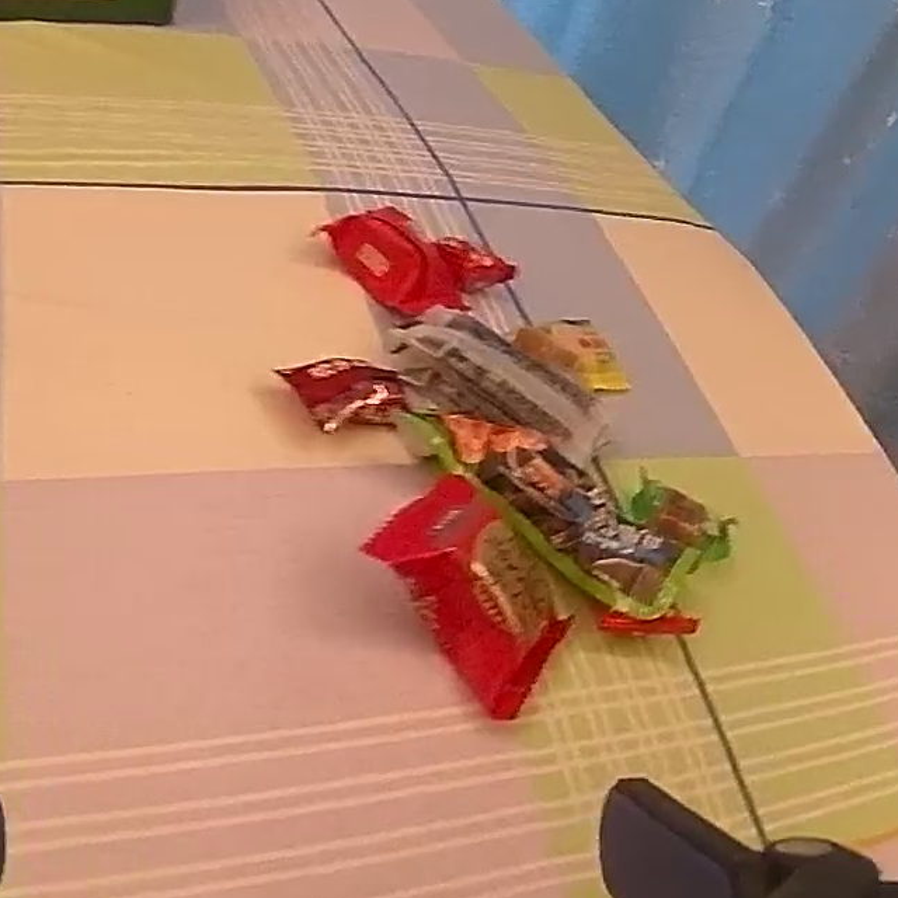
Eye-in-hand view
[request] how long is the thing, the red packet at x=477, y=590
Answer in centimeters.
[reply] 6.3 cm.
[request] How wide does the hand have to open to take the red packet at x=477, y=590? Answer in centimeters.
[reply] 3.6 cm.
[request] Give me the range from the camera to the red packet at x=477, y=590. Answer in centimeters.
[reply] 29.1 cm.
